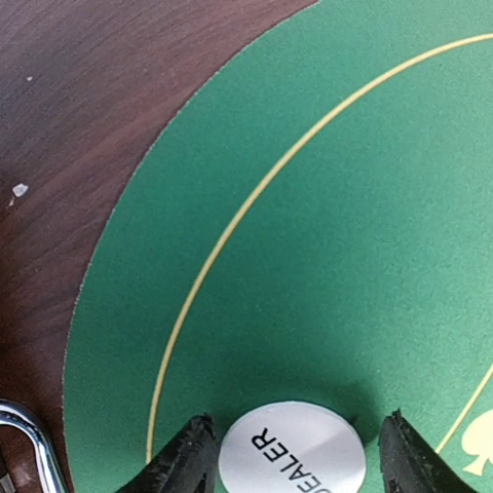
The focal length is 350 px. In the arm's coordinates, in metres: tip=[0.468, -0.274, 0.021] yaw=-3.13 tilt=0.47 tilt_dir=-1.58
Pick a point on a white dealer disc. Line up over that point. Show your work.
White dealer disc: pixel (288, 447)
Spot straight below the gripper: (297, 433)
Gap right in the image ≈ -0.003 m
Gap up in the image ≈ -0.004 m
Image right, in the arm's axes = (cos(yaw), sin(yaw)) = (cos(-3.13), sin(-3.13)) = (-1.000, -0.012)
Image up, in the arm's axes = (-sin(yaw), cos(yaw)) = (0.012, -1.000)
Move = gap right · image right + gap up · image up = -0.003 · (-1.000, -0.012) + (-0.004) · (0.012, -1.000) = (0.003, 0.004) m
Goal = tip + move = (0.468, -0.274) + (0.003, 0.004) = (0.471, -0.270) m
Length of the move = √(0.003² + 0.004²) = 0.005 m
Lined up before moving (within 0.02 m)? 0.005 < 0.02, so yes
